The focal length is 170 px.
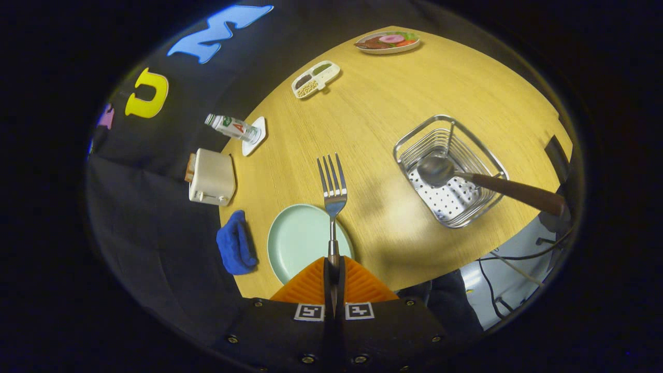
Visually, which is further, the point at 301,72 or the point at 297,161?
the point at 301,72

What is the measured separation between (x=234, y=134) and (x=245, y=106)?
0.284 meters

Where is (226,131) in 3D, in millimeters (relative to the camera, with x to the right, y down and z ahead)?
(-328, -213, 398)

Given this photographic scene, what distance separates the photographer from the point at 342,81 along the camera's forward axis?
13.58 inches

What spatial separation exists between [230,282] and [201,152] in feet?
2.040

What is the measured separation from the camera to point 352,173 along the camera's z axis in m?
0.267

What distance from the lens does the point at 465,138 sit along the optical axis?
0.170m

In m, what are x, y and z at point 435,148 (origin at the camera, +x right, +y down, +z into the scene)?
(0.131, -0.067, 0.189)

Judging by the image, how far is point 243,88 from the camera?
48.2 cm

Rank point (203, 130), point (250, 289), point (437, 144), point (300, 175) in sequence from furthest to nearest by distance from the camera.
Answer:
point (203, 130) → point (250, 289) → point (300, 175) → point (437, 144)

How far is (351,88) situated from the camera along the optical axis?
0.319 m

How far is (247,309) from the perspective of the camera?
5.4cm

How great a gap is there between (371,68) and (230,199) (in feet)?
2.033

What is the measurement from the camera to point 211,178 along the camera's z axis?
1.398ft

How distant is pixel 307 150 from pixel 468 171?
0.968 feet

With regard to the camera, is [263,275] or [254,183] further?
[254,183]

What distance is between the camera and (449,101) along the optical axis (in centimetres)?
18.6

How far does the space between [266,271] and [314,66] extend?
0.721 meters

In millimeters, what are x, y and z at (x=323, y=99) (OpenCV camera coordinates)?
(-30, -267, 362)

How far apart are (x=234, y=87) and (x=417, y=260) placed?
821 millimetres

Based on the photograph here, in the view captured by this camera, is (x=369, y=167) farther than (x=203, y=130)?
No

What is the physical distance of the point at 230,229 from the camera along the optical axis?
363mm

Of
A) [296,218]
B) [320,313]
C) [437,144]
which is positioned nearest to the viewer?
[320,313]
